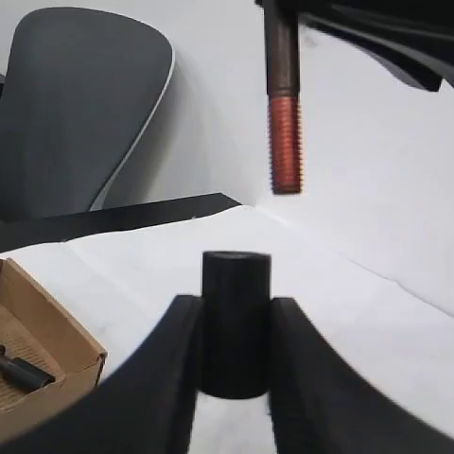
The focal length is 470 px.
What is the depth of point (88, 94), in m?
0.916
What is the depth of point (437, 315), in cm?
61.9
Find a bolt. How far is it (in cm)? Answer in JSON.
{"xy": [284, 113], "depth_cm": 12.5}
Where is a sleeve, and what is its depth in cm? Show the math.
Pixel: (235, 326)
Edge pixels: (235, 398), (236, 252)
Size in pixels = sqrt((236 - 235)^2 + (398 - 252)^2) = 146 px
Actual size: about 3.3 cm
Distance from the camera = focal length * actual size / size in pixels = 470 * 3.3 / 146 = 10.6 cm
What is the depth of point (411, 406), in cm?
43.7
